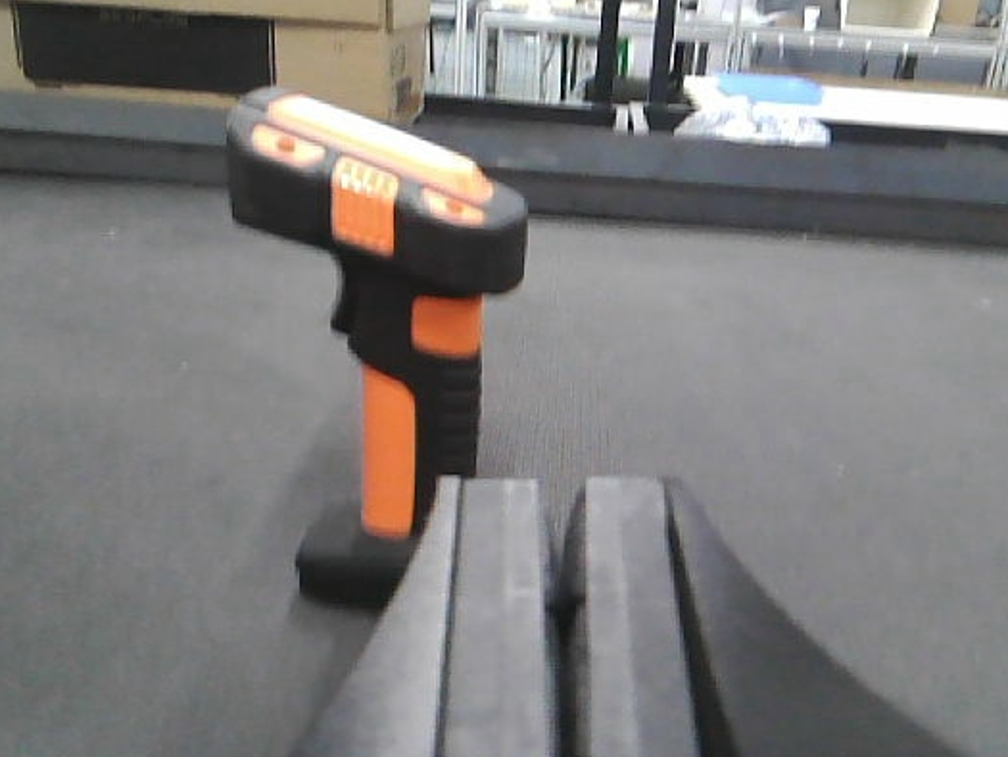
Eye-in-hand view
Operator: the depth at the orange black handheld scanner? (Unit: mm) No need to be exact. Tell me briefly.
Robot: The camera is 312 mm from the orange black handheld scanner.
